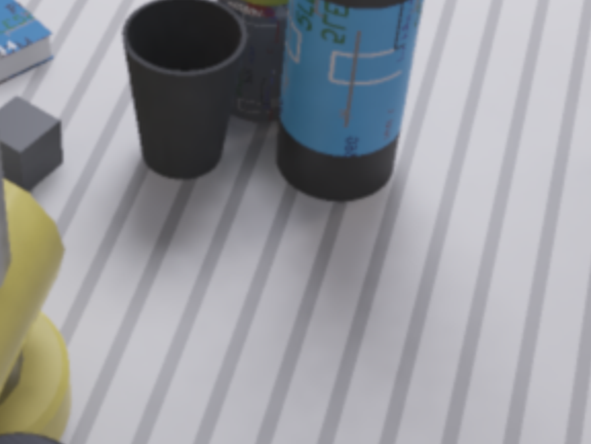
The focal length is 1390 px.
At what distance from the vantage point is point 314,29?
78.7 centimetres

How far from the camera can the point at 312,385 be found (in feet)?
2.548

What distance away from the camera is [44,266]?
0.686 m

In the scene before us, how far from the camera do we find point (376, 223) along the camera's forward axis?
0.866 m

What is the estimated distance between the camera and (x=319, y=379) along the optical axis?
78.0 cm

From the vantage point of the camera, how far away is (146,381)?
0.769 meters
